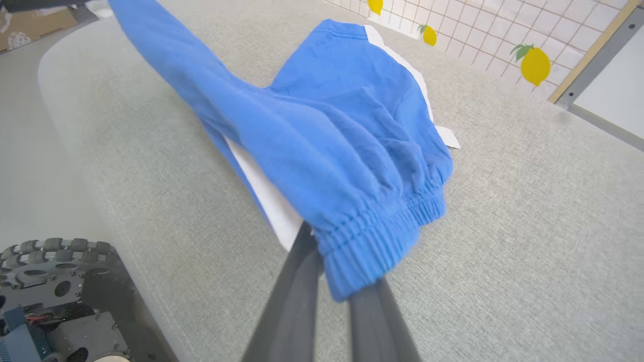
Measured from the camera, the farther of pixel 125,208 and the dark roller wheel at 55,252 is the dark roller wheel at 55,252.
Measured from the camera, the farther of pixel 545,242 and pixel 151,16 is pixel 545,242.
Measured from the camera, the farther of pixel 166,181 and pixel 157,53 is pixel 166,181.
